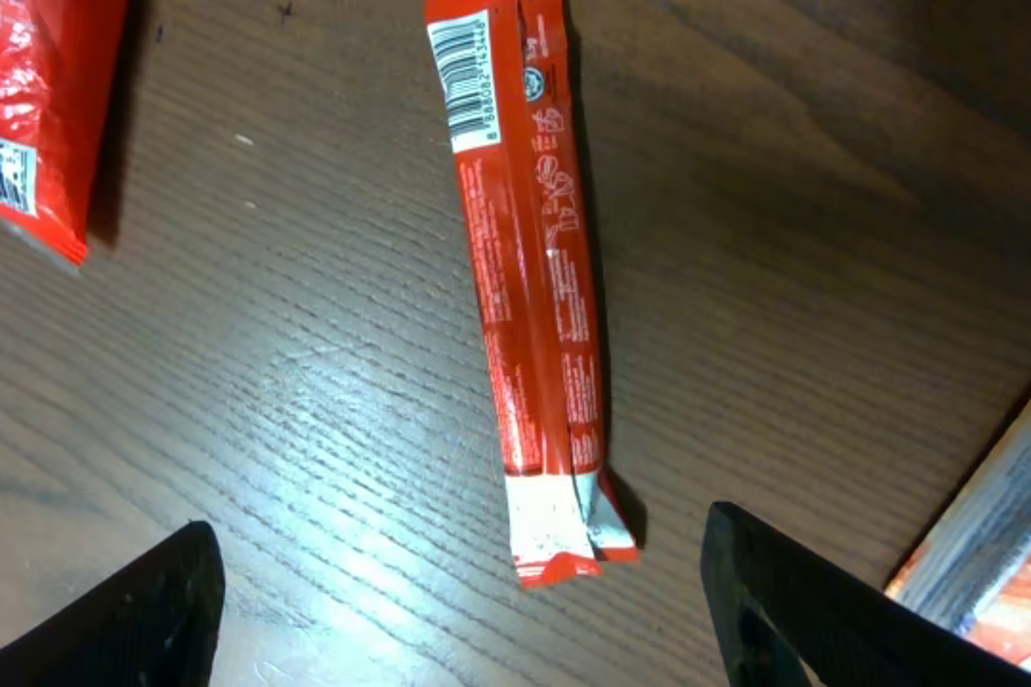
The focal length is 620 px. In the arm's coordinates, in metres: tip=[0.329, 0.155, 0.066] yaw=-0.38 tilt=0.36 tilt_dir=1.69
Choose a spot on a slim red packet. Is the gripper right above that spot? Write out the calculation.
Slim red packet: at (497, 37)
Where the gripper would land: (493, 445)
Error right in the image ≈ 0.000 m
Error up in the image ≈ 0.099 m
Image right, in the arm's axes = (cos(yaw), sin(yaw)) = (cos(-0.38), sin(-0.38)) = (0.929, -0.371)
Image up, in the arm's axes = (-sin(yaw), cos(yaw)) = (0.371, 0.929)
Move = error right · image right + error up · image up = 0.000 · (0.929, -0.371) + 0.099 · (0.371, 0.929) = (0.037, 0.092) m
Goal = tip + move = (0.329, 0.155) + (0.037, 0.092) = (0.366, 0.247) m
Length of the move = √(0.037² + 0.092²) = 0.099 m
Lined up (within 0.02 m)? 0.099 ≥ 0.02, so no
